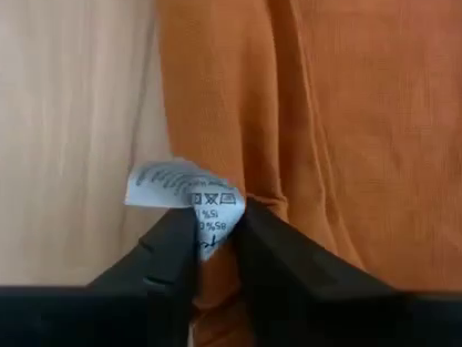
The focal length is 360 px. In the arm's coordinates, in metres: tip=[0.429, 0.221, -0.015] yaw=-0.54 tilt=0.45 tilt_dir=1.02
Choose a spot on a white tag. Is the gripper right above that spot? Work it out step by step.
White tag: at (209, 230)
Spot straight below the gripper: (218, 209)
Offset right in the picture ≈ -0.005 m
Offset up in the picture ≈ -0.003 m
Picture right, in the arm's axes = (cos(yaw), sin(yaw)) = (cos(-0.54), sin(-0.54)) = (0.858, -0.514)
Picture up, in the arm's axes = (-sin(yaw), cos(yaw)) = (0.514, 0.858)
Move = offset right × picture right + offset up × picture up = -0.005 × (0.858, -0.514) + (-0.003) × (0.514, 0.858) = (-0.006, 0.000) m
New position = tip + move = (0.429, 0.221) + (-0.006, 0.000) = (0.423, 0.221) m
Distance to move = √((-0.006)² + 0.000²) = 0.006 m
Lined up (within 0.02 m)? 0.006 < 0.02, so yes
